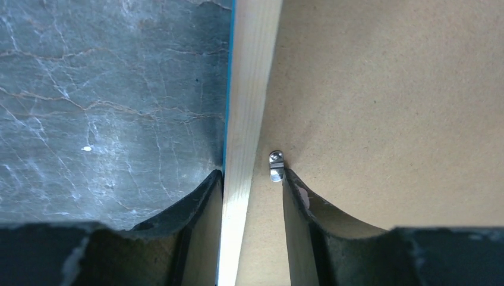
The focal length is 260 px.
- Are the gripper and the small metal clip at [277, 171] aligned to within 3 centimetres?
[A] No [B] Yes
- B
